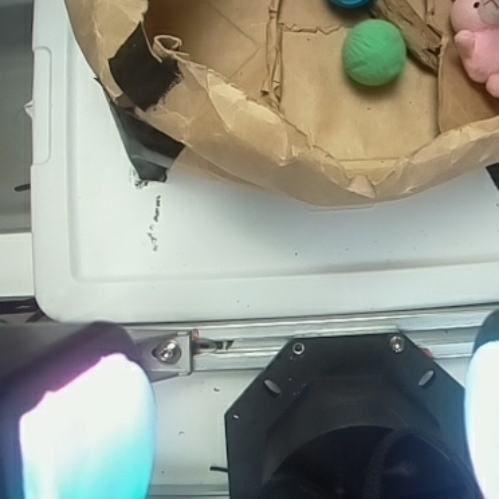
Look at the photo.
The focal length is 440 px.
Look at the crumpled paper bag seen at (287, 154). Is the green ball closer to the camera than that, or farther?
Farther
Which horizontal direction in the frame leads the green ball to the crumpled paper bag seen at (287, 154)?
Left
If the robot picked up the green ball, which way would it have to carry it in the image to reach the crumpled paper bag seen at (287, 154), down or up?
Down
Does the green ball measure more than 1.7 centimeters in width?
Yes
